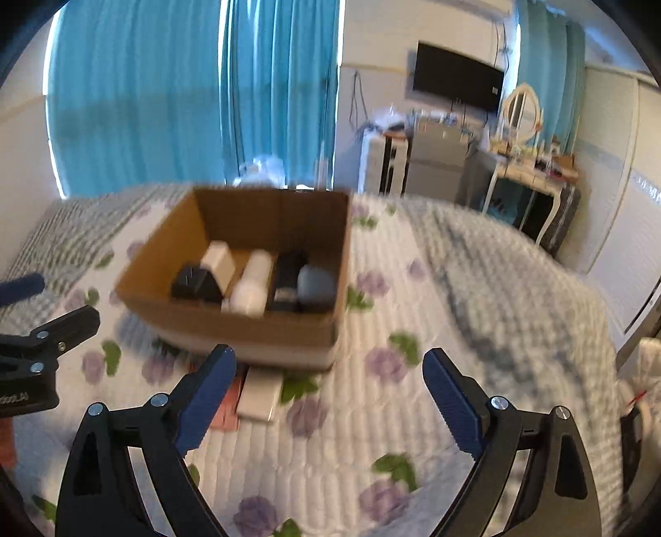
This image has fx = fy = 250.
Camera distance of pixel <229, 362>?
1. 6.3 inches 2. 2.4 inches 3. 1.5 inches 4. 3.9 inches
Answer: 4
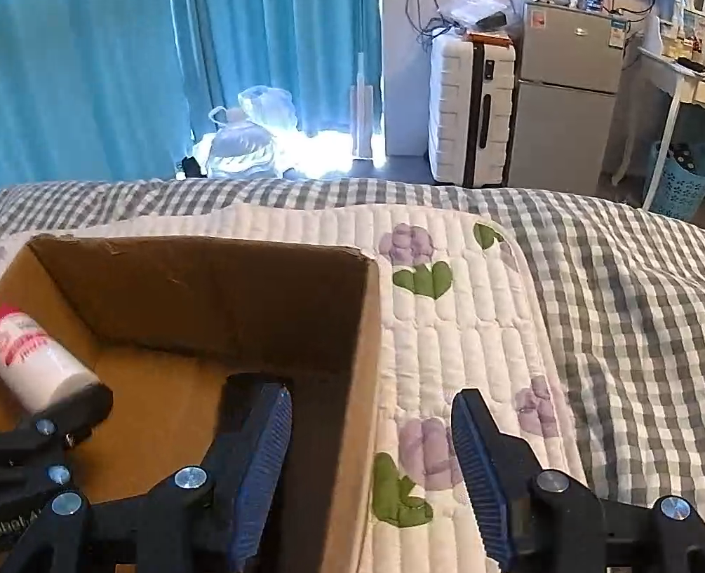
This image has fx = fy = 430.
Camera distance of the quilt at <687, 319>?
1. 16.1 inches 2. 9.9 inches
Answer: 2
